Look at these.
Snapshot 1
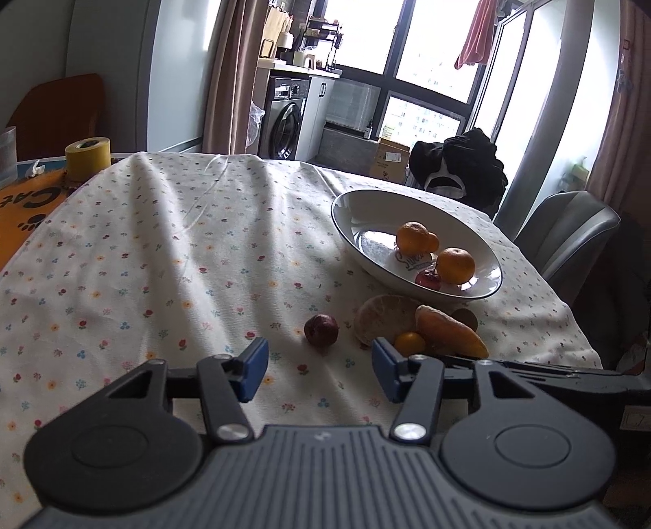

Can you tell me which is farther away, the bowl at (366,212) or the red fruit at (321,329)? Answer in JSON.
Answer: {"answer": "bowl"}
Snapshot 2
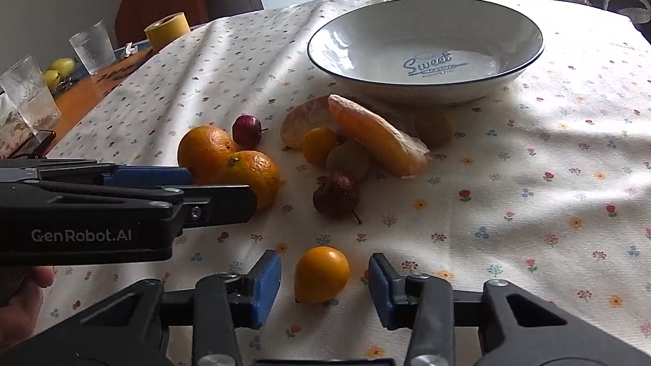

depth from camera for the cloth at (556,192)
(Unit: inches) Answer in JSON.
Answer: {"answer_in": 6.8}
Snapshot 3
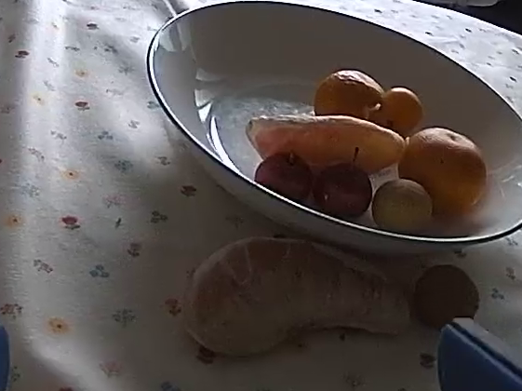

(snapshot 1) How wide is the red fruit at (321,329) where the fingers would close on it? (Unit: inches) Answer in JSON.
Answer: {"answer_in": 1.0}
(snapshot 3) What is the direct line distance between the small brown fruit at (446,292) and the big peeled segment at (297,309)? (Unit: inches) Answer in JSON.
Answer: {"answer_in": 2.7}
